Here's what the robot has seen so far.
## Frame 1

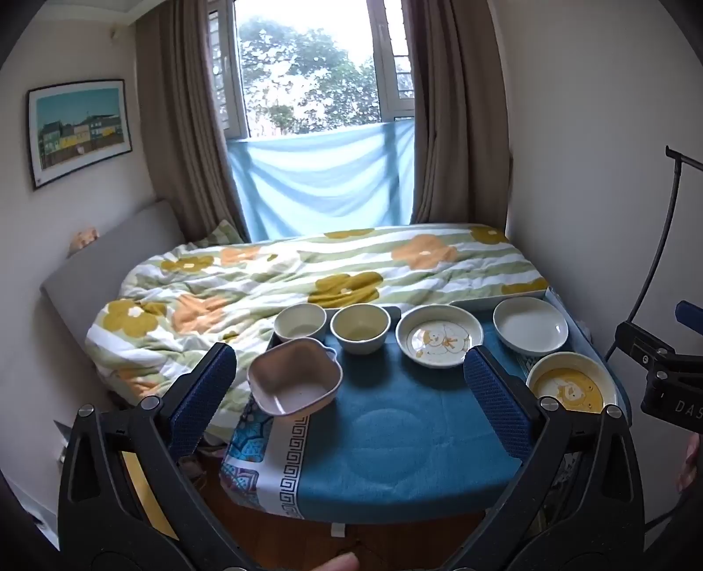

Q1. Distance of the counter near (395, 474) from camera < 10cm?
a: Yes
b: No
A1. b

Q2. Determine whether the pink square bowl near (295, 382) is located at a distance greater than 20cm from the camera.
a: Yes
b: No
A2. a

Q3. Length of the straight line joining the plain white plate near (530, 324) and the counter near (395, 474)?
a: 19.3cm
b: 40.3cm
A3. b

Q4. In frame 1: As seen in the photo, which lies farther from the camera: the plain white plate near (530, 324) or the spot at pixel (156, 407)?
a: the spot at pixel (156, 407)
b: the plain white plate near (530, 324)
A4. b

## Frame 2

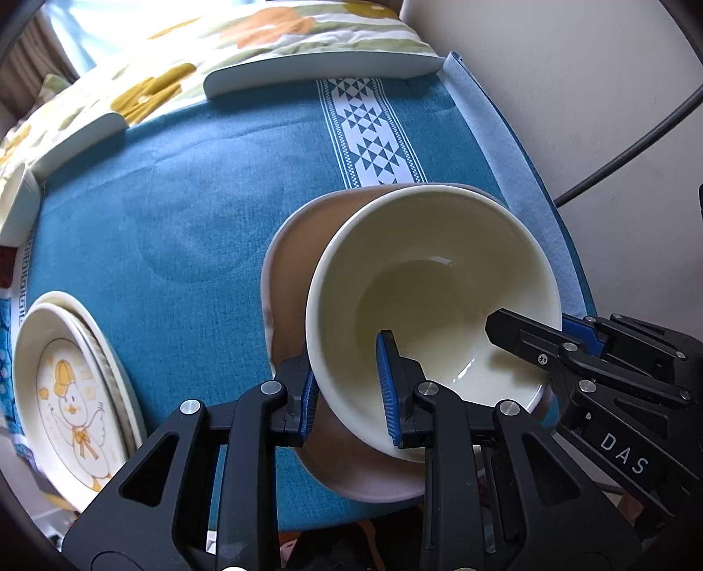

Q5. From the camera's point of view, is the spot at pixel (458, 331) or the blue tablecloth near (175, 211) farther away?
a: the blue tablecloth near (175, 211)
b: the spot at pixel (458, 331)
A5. a

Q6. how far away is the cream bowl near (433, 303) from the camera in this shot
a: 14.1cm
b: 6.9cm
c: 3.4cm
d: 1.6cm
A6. a

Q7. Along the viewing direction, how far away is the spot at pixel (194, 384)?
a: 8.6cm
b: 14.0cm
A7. b

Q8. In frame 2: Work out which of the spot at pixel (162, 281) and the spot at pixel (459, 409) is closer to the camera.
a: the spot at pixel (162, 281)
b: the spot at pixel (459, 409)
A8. b

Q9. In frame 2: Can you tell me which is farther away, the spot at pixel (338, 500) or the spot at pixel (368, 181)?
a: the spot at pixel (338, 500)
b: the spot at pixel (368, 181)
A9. b

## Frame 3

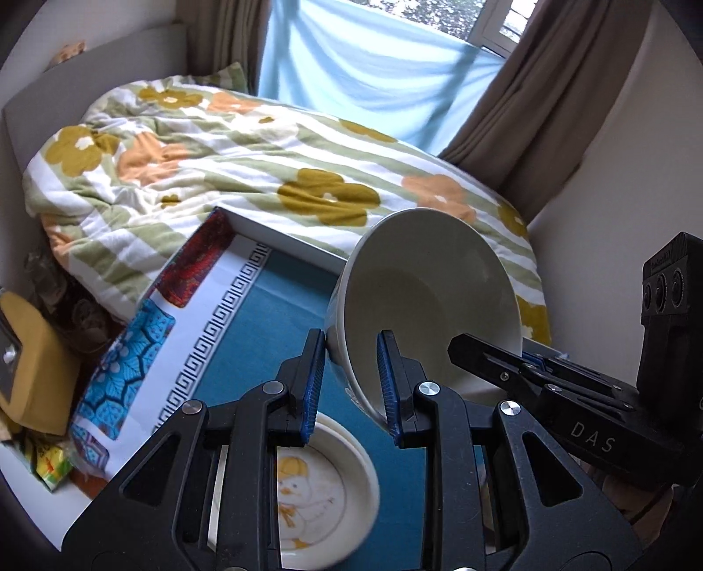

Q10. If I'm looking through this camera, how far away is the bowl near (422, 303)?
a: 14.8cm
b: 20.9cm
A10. a

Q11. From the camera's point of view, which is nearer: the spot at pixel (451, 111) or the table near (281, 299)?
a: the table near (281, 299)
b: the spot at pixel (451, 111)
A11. a

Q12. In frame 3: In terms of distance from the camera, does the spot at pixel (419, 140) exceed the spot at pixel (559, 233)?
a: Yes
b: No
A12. a

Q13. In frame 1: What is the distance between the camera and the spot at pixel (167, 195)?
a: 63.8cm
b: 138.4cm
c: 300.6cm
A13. b

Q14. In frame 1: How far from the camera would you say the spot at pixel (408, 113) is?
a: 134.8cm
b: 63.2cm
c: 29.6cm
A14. a

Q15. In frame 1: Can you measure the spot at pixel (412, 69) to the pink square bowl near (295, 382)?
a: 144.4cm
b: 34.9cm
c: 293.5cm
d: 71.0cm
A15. a

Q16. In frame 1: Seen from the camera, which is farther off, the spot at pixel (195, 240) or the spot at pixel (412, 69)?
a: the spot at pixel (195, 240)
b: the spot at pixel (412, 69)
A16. a

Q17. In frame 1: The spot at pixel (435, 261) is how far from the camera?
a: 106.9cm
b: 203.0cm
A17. a

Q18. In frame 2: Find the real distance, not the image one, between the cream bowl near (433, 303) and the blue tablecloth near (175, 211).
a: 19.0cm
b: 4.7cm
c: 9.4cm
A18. a

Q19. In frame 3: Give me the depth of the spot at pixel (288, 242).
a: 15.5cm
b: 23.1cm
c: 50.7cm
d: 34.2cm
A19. d

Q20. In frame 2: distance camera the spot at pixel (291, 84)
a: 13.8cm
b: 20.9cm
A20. b

